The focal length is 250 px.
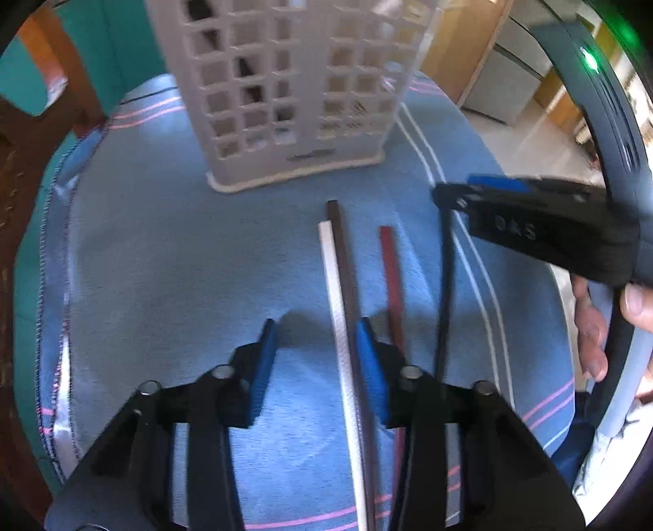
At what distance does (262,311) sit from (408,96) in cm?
24.6

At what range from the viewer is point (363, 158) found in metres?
0.17

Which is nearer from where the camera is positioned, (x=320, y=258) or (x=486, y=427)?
(x=486, y=427)

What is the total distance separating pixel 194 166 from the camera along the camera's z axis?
15.8 cm

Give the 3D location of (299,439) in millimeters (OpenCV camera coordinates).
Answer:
(-9, 91, 107)

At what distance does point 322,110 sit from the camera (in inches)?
4.84

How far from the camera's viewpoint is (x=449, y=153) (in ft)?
0.60

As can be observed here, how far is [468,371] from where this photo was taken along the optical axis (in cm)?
12.4

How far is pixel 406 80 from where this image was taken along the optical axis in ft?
0.36

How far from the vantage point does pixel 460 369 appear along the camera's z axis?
12.4cm

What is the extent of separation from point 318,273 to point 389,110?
11.3cm

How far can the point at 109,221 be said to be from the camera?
0.430 feet

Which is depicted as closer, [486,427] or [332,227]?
[486,427]

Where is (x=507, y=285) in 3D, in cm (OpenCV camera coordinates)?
(14.2, 1.6, 14.6)

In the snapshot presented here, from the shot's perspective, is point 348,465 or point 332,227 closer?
point 348,465

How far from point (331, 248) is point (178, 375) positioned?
0.11 m

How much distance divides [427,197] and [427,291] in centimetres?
7.2
